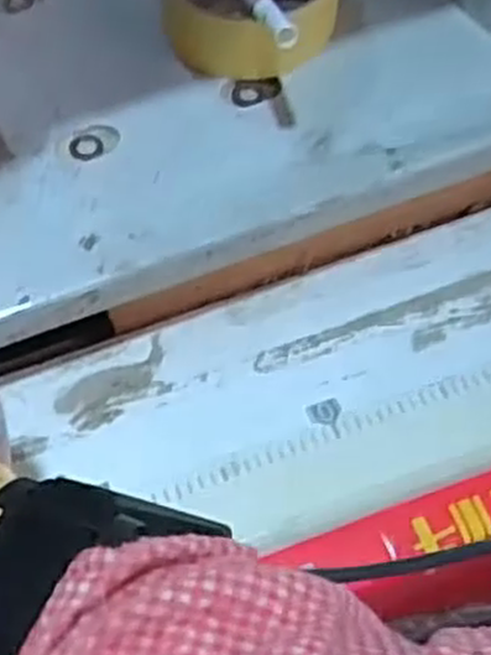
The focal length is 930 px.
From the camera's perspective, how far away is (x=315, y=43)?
42.7cm

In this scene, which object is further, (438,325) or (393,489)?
(438,325)

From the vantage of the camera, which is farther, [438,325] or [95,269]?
[438,325]

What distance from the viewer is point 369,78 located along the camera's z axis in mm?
422

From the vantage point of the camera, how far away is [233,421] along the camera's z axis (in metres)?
0.388

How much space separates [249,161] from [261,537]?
156 mm

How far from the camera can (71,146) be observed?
40.1cm

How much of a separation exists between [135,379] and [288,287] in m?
0.084

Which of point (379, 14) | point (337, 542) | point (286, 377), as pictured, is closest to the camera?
point (337, 542)

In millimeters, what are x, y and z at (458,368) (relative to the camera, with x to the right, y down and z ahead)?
(92, 18, 406)

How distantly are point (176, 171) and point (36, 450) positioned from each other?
0.130 meters

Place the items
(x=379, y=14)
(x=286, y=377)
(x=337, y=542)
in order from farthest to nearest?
(x=379, y=14), (x=286, y=377), (x=337, y=542)

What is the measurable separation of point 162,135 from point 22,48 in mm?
85

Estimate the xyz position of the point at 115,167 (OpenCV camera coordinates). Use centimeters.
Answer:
(-5.5, -6.6, 39.4)

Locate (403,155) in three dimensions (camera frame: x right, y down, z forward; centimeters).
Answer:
(6.5, -7.1, 39.8)

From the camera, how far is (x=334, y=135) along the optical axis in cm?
40.3

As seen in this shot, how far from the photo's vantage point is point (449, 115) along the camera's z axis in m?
0.412

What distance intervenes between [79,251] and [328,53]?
5.83 inches

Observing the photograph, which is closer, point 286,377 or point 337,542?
point 337,542

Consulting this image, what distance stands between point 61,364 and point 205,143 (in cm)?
11.3

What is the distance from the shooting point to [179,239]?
374 mm

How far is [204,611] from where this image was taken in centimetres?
20.4

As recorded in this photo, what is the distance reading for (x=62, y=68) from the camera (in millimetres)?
426
